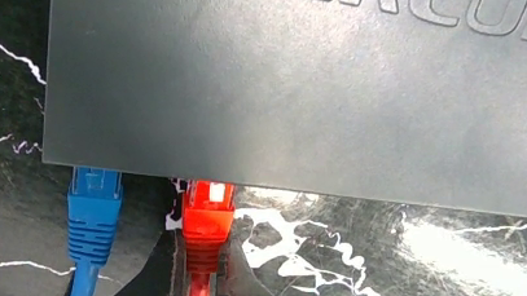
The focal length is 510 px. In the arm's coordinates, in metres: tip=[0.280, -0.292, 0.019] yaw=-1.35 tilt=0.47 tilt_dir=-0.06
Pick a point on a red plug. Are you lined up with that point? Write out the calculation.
Red plug: pixel (207, 200)
Spot straight below the gripper: (205, 245)
Gap right in the image ≈ -0.001 m
Gap up in the image ≈ 0.019 m
Image right, in the arm's axes = (cos(yaw), sin(yaw)) = (cos(-1.35), sin(-1.35)) = (0.219, -0.976)
Image up, in the arm's axes = (-sin(yaw), cos(yaw)) = (0.976, 0.219)
Move = gap right · image right + gap up · image up = -0.001 · (0.219, -0.976) + 0.019 · (0.976, 0.219) = (0.018, 0.005) m
Goal = tip + move = (0.280, -0.292) + (0.018, 0.005) = (0.298, -0.287) m
Length of the move = √(0.018² + 0.005²) = 0.019 m
Lined up (within 0.02 m)? 0.019 < 0.02, so yes
